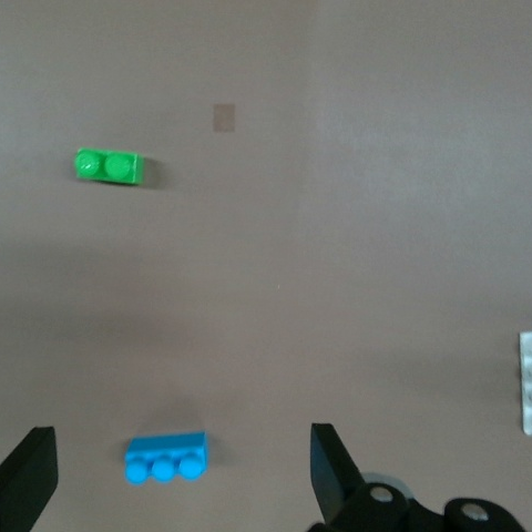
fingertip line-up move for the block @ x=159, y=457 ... Left 5.4 centimeters, then down 18.6 centimeters
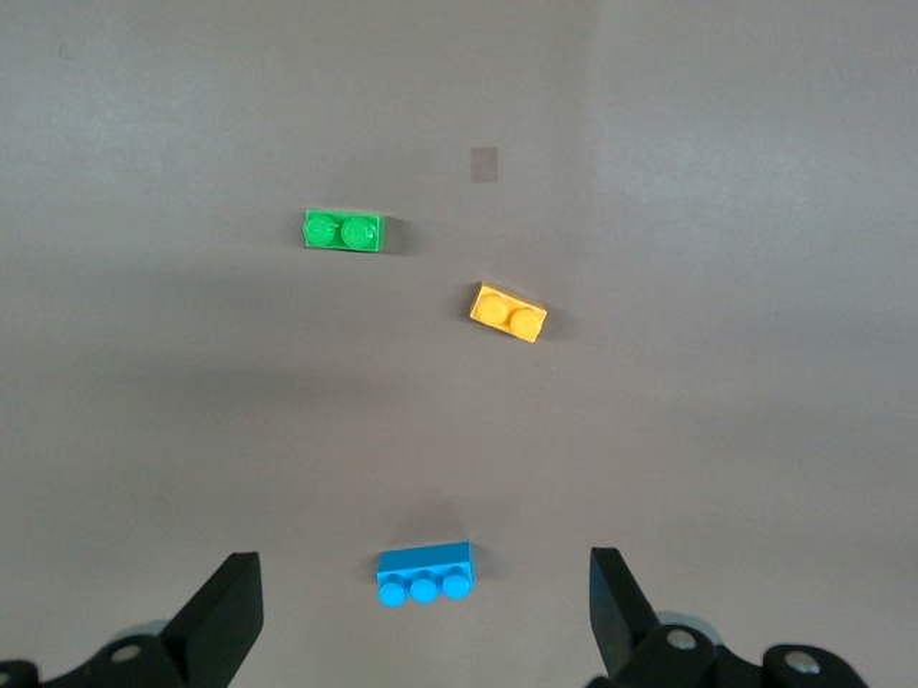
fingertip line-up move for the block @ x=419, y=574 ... Left 3.4 centimeters, then down 19.3 centimeters
